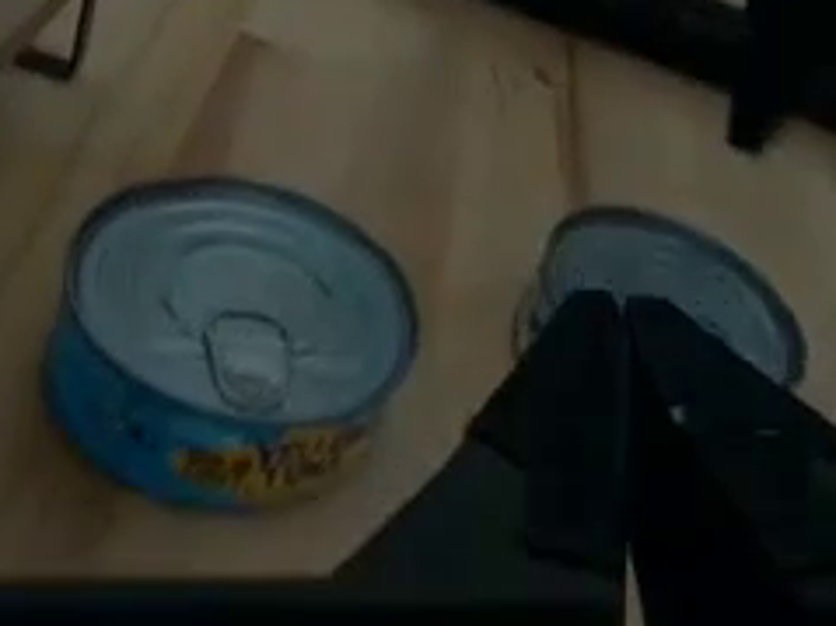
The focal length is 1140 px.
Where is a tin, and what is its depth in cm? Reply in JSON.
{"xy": [236, 330], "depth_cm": 26.5}
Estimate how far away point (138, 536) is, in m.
0.24
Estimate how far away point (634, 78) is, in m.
0.55
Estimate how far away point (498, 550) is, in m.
0.06
